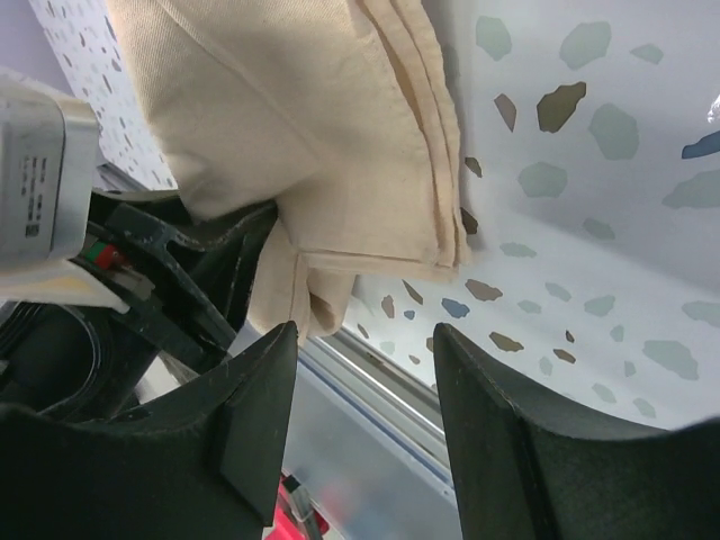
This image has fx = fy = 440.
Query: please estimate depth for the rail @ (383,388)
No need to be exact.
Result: About 0.36 m from the camera.
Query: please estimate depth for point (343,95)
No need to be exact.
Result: About 0.18 m from the camera.
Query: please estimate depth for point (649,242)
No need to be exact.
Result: About 0.15 m from the camera.
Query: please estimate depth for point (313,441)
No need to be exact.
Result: About 0.60 m from the camera.
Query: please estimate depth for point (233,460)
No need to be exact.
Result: About 0.08 m from the camera.
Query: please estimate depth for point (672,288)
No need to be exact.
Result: About 0.15 m from the camera.
